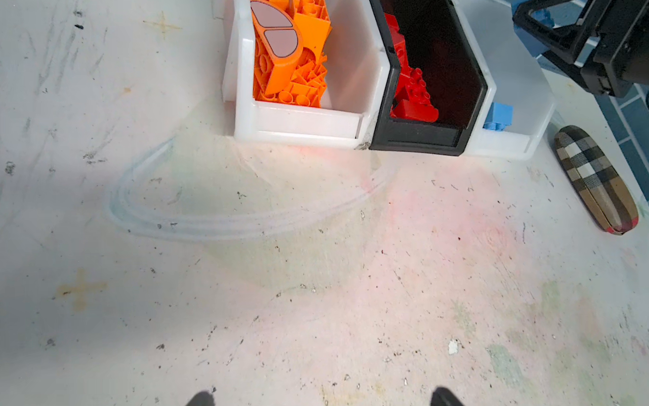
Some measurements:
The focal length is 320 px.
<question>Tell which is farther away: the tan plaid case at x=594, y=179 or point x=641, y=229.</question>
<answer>point x=641, y=229</answer>
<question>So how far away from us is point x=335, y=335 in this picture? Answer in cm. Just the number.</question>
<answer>24.3</answer>
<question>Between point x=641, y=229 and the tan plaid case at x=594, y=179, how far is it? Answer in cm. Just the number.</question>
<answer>17.1</answer>
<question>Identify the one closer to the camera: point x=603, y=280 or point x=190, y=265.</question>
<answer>point x=190, y=265</answer>
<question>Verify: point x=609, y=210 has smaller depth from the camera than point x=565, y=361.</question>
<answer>no</answer>
